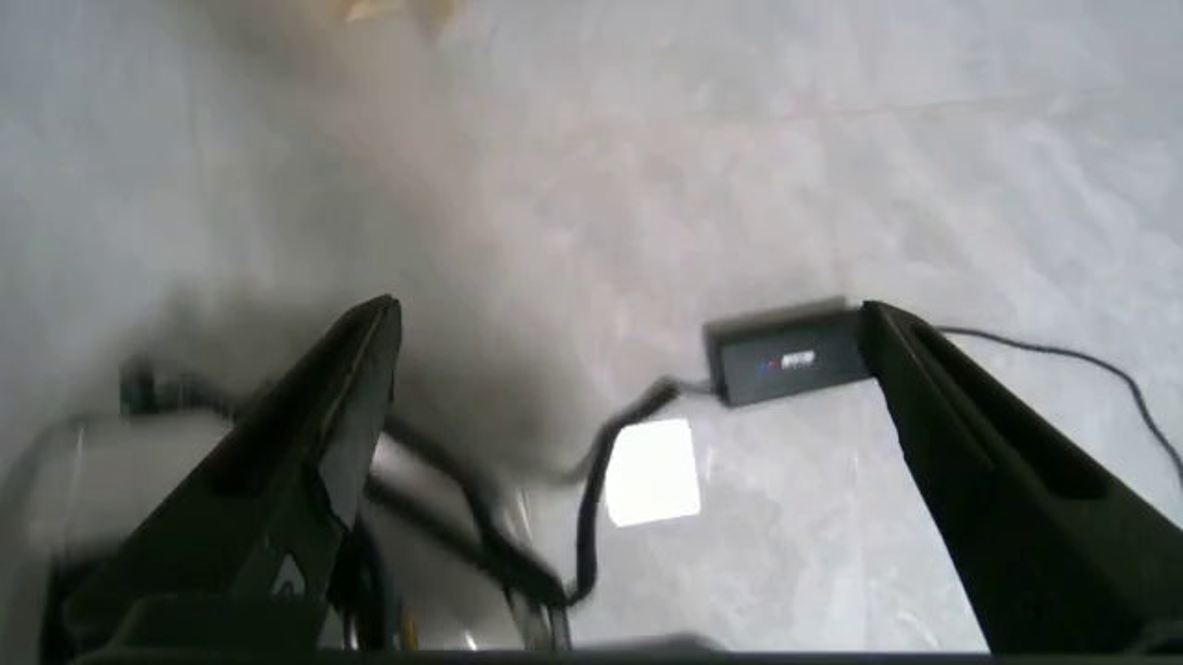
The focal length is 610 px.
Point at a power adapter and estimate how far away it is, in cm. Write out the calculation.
Position in the image: (782, 353)
Edge pixels: (779, 311), (794, 393)
Size in the image = sqrt((794 - 779)^2 + (393 - 311)^2) = 83 px
True size: about 10.9 cm
Depth = focal length * true size / size in the image = 610 * 10.9 / 83 = 80.1 cm
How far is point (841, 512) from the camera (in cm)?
79.9
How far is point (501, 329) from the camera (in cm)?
77.6
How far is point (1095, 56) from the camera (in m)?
0.83
